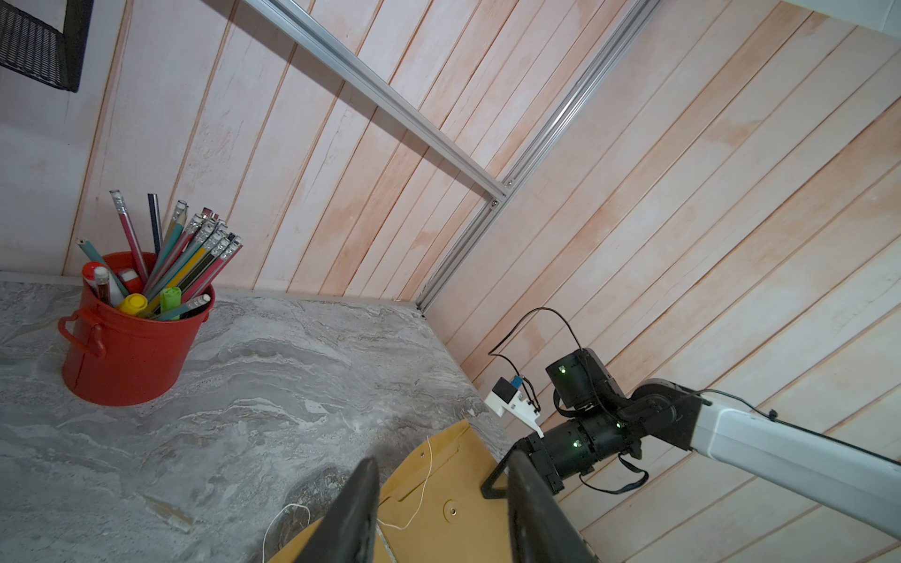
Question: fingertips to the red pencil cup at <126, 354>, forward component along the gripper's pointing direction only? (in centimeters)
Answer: 16.7

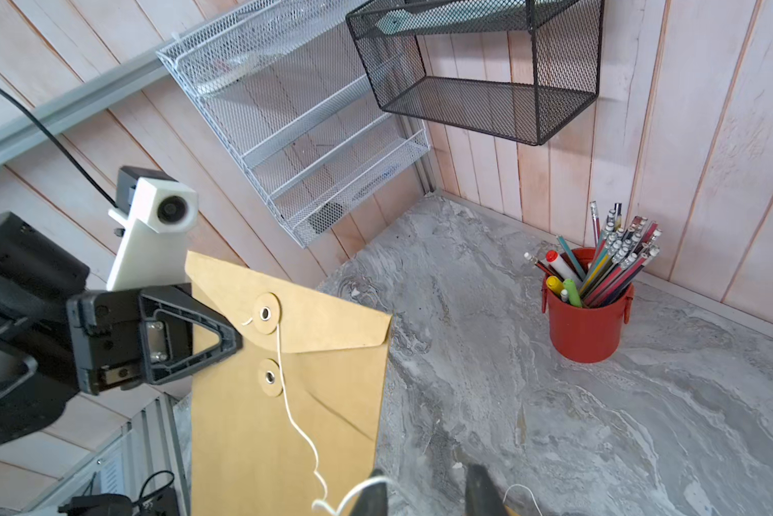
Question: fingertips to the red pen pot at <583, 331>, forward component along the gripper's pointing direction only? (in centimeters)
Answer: 29.9

